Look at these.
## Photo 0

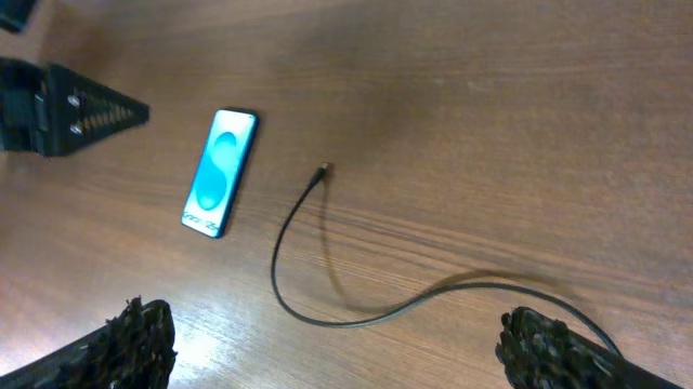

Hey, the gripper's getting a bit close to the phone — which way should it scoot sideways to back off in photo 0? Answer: Right.
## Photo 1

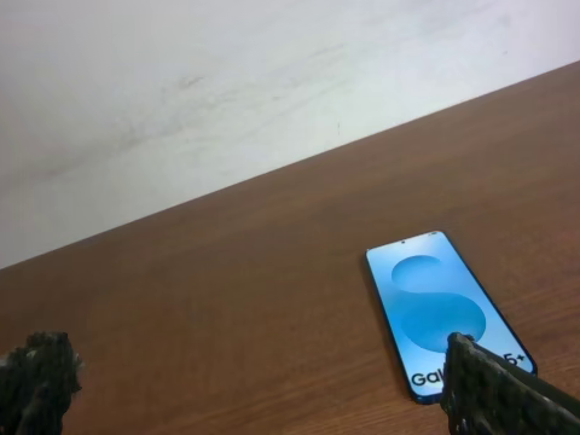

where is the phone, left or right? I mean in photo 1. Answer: Right.
